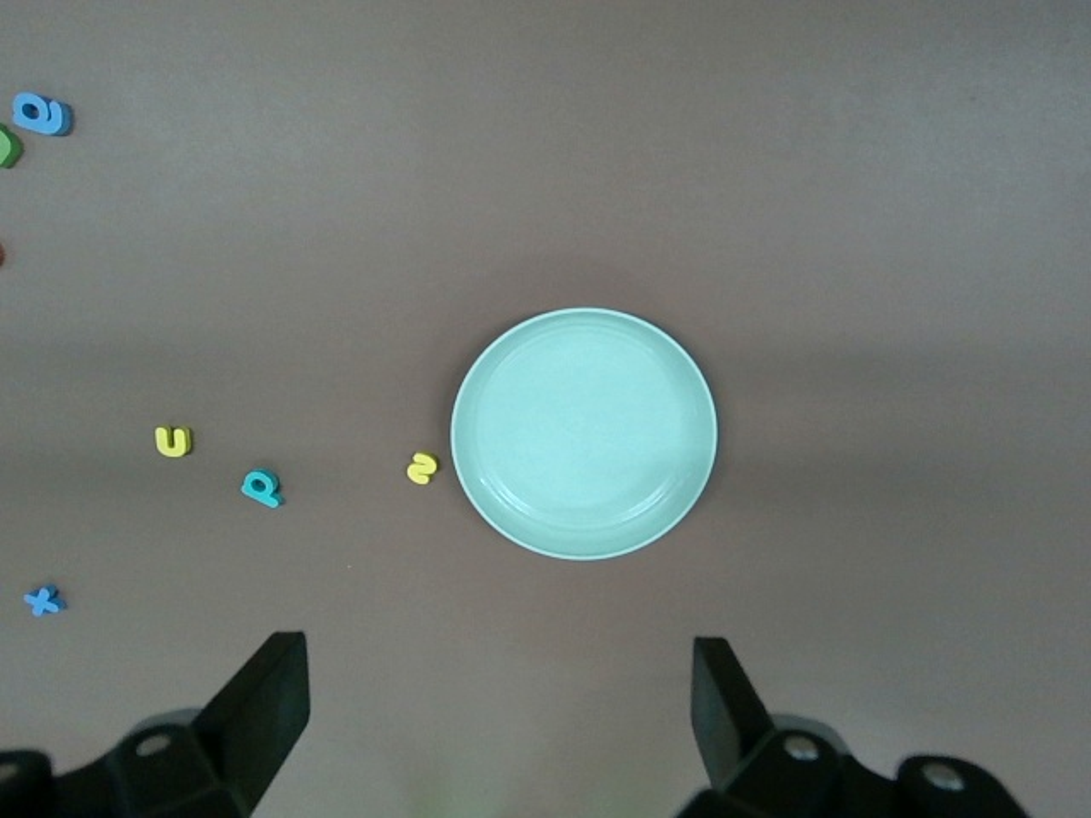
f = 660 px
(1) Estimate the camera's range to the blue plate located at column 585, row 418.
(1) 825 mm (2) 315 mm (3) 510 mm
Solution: (3) 510 mm
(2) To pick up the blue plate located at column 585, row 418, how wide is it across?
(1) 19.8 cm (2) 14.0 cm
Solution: (1) 19.8 cm
